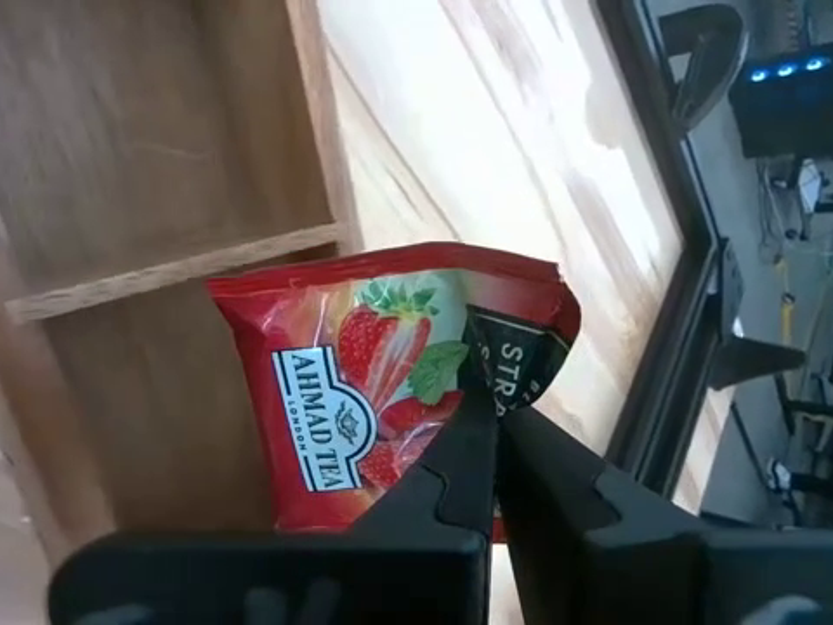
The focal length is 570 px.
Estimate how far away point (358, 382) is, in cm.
10.7
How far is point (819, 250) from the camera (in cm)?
380.0
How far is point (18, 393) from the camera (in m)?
0.131
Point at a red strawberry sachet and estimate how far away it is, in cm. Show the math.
Location: (377, 330)
Opposite edges: (256, 410), (578, 317)
Size in the image = √((578 - 256)² + (410 - 317)²) = 335 px
Physical size ≈ 6.4 cm
Distance = focal length · physical size / size in the image = 570 · 6.4 / 335 = 10.9 cm
